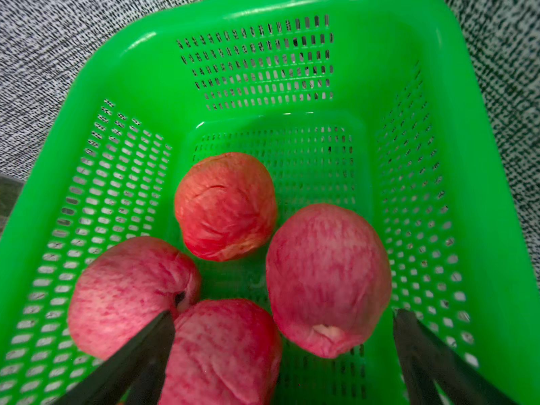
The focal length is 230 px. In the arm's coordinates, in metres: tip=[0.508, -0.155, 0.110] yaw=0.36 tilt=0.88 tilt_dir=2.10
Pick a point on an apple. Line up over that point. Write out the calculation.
Apple: at (326, 277)
Going straight down, the gripper lands at: (294, 321)
Gap right in the image ≈ 0.018 m
Gap up in the image ≈ 0.019 m
Image right, in the arm's axes = (cos(yaw), sin(yaw)) = (cos(0.36), sin(0.36)) = (0.936, 0.352)
Image up, in the arm's axes = (-sin(yaw), cos(yaw)) = (-0.352, 0.936)
Move = gap right × image right + gap up × image up = 0.018 × (0.936, 0.352) + 0.019 × (-0.352, 0.936) = (0.010, 0.024) m
New position = tip + move = (0.508, -0.155) + (0.010, 0.024) = (0.518, -0.131) m
Distance to move = √(0.010² + 0.024²) = 0.026 m
Lined up before the move (within 0.02 m)? 0.026 ≥ 0.02, so no
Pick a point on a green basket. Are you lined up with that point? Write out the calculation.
Green basket: at (248, 62)
Going straight down, the gripper lands at: (294, 321)
Gap right in the image ≈ -0.040 m
Gap up in the image ≈ 0.187 m
Image right, in the arm's axes = (cos(yaw), sin(yaw)) = (cos(0.36), sin(0.36)) = (0.936, 0.352)
Image up, in the arm's axes = (-sin(yaw), cos(yaw)) = (-0.352, 0.936)
Move = gap right × image right + gap up × image up = -0.040 × (0.936, 0.352) + 0.187 × (-0.352, 0.936) = (-0.103, 0.161) m
New position = tip + move = (0.508, -0.155) + (-0.103, 0.161) = (0.405, 0.006) m
Distance to move = √((-0.103)² + 0.161²) = 0.191 m
Lined up (within 0.02 m)? 0.191 ≥ 0.02, so no
